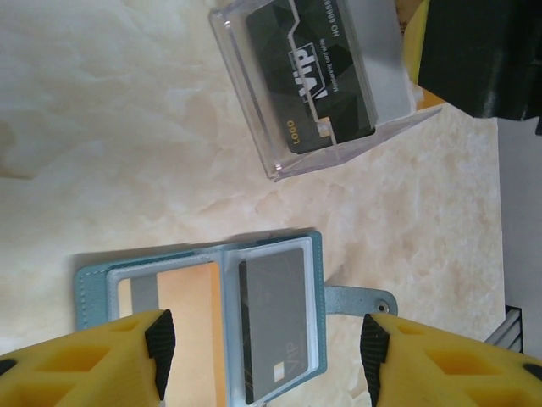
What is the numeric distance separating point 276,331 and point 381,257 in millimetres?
137

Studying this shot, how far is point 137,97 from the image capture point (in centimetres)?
16.6

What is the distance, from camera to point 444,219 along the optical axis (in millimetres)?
377

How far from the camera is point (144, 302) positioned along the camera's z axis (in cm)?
15.8

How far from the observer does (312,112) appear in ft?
0.656

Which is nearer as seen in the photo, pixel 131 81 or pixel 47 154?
pixel 47 154

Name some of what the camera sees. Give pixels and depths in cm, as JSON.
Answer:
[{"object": "beige marbled table", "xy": [102, 127], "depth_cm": 15.6}, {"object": "teal-blue folding card holder", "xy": [203, 292], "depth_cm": 17.8}]

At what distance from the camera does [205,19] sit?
18.9cm

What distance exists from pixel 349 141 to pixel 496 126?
413 mm

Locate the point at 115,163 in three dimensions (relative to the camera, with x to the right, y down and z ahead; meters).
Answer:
(-0.072, -0.021, 0.160)

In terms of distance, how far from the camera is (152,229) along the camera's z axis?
0.560 feet

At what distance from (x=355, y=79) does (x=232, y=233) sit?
11.3 centimetres

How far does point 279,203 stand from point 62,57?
14.2 centimetres

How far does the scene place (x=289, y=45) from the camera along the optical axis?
19.1 centimetres

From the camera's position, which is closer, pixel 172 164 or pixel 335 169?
pixel 172 164

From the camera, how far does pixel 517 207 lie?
52.7 centimetres

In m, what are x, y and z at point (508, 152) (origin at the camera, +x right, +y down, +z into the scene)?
(0.387, -0.086, 0.525)

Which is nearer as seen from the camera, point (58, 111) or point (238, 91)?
point (58, 111)
